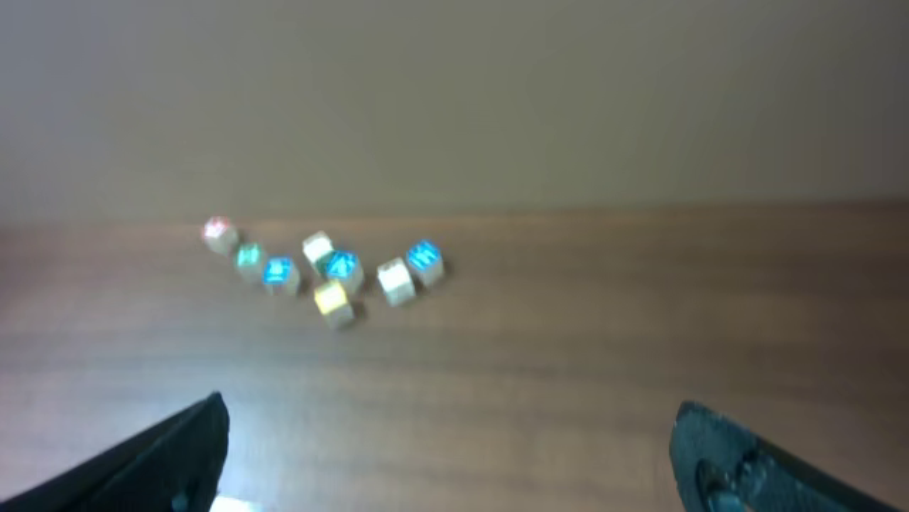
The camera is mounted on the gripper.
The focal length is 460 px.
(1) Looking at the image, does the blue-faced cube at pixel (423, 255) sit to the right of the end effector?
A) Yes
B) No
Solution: B)
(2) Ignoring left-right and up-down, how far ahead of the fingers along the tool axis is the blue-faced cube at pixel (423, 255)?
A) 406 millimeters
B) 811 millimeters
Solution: A)
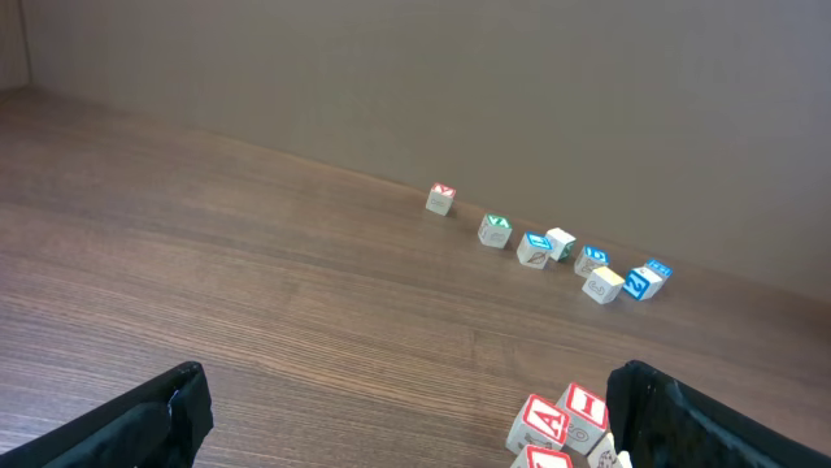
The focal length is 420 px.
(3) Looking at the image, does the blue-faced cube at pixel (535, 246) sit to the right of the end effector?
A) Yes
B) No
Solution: A)
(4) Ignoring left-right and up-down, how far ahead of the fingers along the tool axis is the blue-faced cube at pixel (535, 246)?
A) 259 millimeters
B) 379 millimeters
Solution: B)
